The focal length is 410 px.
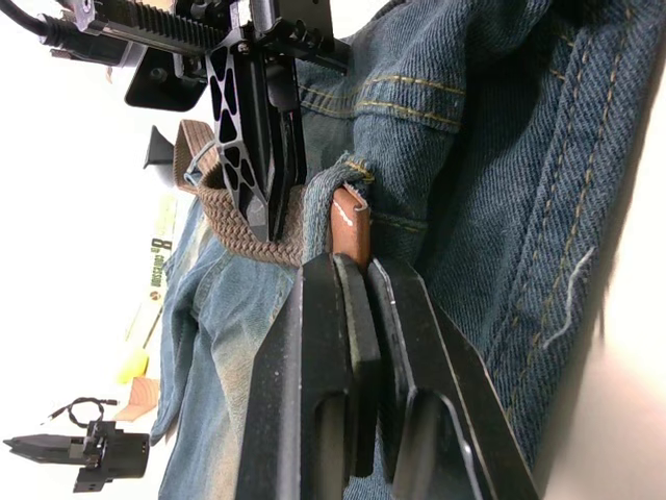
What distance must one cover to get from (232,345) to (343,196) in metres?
0.156

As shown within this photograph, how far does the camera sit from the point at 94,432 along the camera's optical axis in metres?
0.429

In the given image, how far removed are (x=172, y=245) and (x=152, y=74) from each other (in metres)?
0.481

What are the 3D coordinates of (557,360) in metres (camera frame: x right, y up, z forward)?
(0.048, -0.024, 0.086)

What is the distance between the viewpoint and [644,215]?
0.258 ft

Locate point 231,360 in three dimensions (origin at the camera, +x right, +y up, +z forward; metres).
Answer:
(-0.054, -0.061, 0.225)

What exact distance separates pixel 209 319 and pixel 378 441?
0.722ft

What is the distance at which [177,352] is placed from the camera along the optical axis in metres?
0.332

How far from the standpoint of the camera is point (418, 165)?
0.343 ft

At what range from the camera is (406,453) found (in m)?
0.061

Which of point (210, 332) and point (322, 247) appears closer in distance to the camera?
point (322, 247)

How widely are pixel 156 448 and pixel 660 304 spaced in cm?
47.7

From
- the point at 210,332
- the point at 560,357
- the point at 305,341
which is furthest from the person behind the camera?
the point at 210,332

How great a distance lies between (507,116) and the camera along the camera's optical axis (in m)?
0.107

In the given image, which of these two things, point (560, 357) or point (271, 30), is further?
point (271, 30)

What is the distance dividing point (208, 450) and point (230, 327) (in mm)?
83

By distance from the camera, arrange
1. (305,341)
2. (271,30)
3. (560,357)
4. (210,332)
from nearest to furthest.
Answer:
(305,341) < (560,357) < (271,30) < (210,332)

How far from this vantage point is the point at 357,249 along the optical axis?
0.308ft

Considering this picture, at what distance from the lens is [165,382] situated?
378mm

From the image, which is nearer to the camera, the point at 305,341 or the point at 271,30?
the point at 305,341

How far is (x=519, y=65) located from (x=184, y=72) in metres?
0.134

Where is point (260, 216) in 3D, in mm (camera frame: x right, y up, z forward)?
(-29, 13, 167)

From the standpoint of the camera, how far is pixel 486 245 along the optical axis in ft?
0.337
